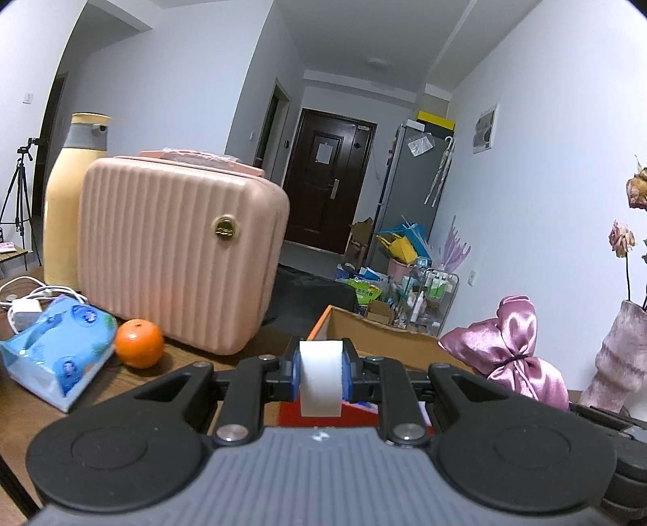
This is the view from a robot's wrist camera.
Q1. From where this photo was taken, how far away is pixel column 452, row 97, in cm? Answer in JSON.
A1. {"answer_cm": 289}

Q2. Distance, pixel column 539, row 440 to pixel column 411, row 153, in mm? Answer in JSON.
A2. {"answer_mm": 3004}

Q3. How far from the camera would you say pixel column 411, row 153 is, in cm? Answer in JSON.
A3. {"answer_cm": 269}

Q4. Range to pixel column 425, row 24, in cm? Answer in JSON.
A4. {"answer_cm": 193}

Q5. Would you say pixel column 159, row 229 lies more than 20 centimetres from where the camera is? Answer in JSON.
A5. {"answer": true}

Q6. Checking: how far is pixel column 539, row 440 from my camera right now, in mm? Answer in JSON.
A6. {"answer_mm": 46}

